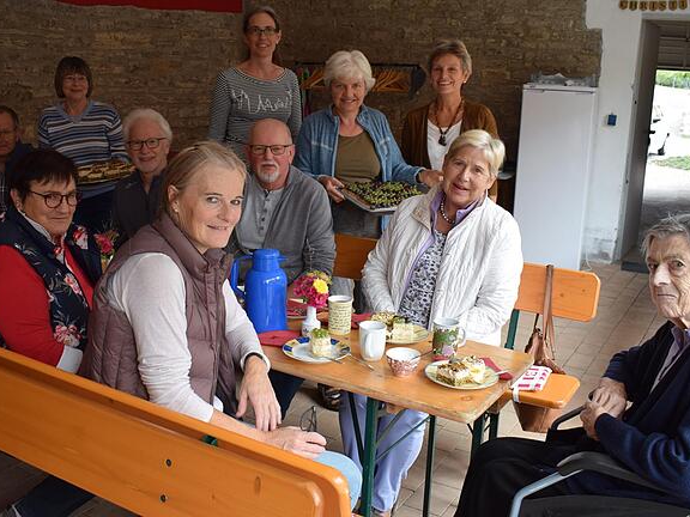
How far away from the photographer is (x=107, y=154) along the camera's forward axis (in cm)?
457

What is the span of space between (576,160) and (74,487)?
5.33 meters

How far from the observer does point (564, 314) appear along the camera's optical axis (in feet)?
10.2

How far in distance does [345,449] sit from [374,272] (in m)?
0.68

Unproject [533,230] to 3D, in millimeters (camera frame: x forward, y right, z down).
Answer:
(7180, 1635, -244)

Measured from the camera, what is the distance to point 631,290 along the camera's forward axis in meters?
6.50

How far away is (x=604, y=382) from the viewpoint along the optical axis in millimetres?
2369

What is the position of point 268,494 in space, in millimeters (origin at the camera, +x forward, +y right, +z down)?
(1543, -144, 447)

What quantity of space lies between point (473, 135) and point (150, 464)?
5.58ft

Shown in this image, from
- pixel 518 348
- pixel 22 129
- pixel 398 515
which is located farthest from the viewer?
pixel 22 129

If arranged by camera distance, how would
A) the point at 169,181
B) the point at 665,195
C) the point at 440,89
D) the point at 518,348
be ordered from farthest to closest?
the point at 665,195, the point at 518,348, the point at 440,89, the point at 169,181

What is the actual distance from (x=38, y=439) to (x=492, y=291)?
5.21 feet

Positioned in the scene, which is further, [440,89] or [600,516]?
[440,89]

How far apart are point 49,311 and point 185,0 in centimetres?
555

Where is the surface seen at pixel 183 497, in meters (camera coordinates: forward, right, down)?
(1.69, -0.33, 0.50)

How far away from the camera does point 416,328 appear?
2.70 m

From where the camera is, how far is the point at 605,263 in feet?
24.1

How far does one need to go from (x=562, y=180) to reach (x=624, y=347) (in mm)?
2241

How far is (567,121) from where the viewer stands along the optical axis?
6.86 metres

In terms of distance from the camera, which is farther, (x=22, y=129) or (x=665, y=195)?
(x=665, y=195)

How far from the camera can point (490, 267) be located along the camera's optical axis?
2.87 meters

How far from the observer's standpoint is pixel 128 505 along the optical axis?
5.89 feet
